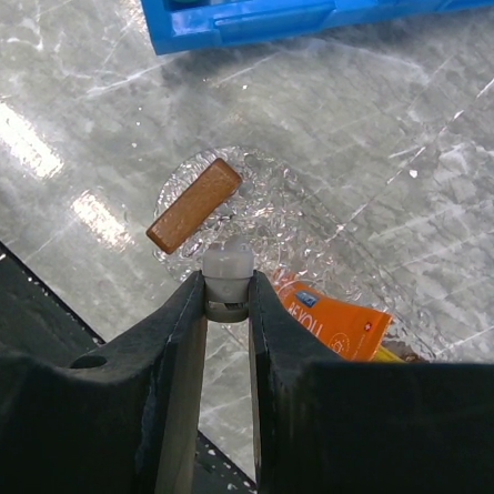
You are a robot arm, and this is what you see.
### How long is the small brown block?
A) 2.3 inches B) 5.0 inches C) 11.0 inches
A)

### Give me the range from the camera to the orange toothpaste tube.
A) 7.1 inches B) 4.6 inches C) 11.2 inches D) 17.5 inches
A)

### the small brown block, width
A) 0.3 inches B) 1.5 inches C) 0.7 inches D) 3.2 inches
C)

